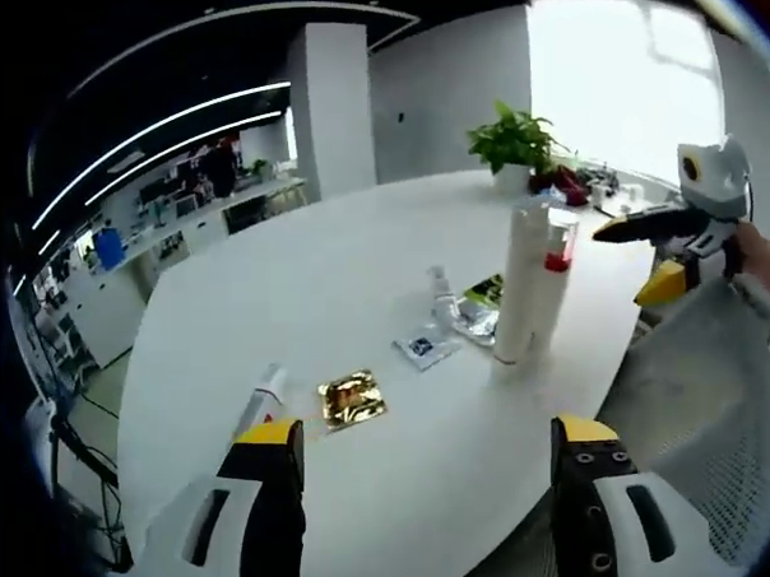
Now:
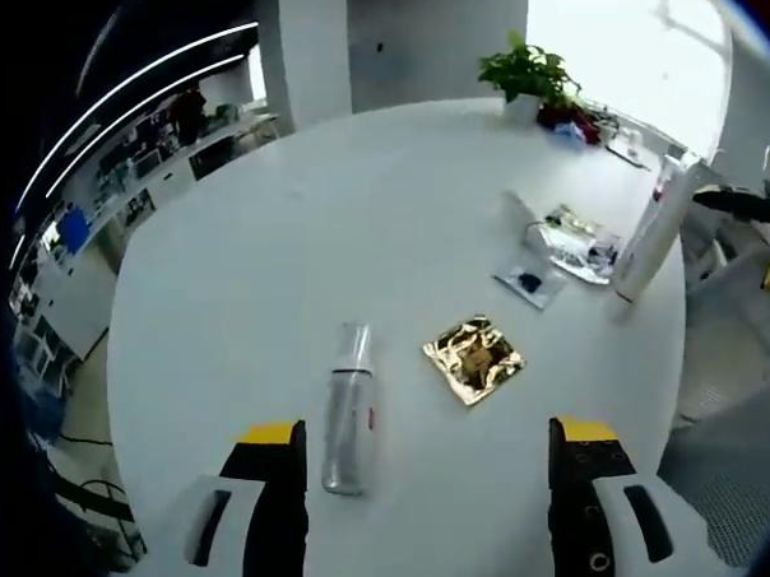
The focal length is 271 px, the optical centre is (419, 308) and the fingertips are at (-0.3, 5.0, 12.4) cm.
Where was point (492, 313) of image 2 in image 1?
[377, 370]
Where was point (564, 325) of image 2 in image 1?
[440, 383]
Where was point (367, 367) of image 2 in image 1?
[277, 394]
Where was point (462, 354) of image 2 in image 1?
[340, 396]
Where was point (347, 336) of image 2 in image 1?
[270, 372]
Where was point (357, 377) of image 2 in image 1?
[267, 397]
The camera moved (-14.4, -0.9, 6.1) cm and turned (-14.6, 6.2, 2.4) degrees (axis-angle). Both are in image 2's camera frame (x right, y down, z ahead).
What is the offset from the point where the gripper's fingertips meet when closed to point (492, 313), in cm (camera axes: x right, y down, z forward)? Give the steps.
Match in image 1: (377, 370)
Lens distortion: small
Without the rotation = (377, 370) rotated by (14.6, -6.2, -2.4) degrees = (349, 303)
Shift in x = 349 - 492 = -143 px
Pixels from centre = 349 - 419 = -70 px
Depth = (focal length * move right - pixels from centre * move ahead) / shift = (271 * (-14.4) - (-70) * 6.1) / (-143) = (-3902.4 - (-427)) / (-143) = -3475.4 / (-143) = 24.3 cm
Right of the camera ≈ 6.8 cm
Down from the camera ≈ 0.5 cm
Offset = (right, down, depth) - fingertips = (6.8, 0.5, 24.3) - (-0.3, 5.0, 12.4) = (7.1, -4.5, 11.9) cm
Between the fingers? no
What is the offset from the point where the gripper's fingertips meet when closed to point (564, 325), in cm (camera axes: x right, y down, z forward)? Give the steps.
Match in image 1: (440, 383)
Lens distortion: too large to triangulate
Depth by eye ≈ 22.7 cm
Right of the camera ≈ 13.5 cm
Down from the camera ≈ 1.6 cm
Offset = (right, down, depth) - fingertips = (13.5, 1.6, 22.7) - (-0.3, 5.0, 12.4) = (13.8, -3.4, 10.3) cm
Between the fingers? no
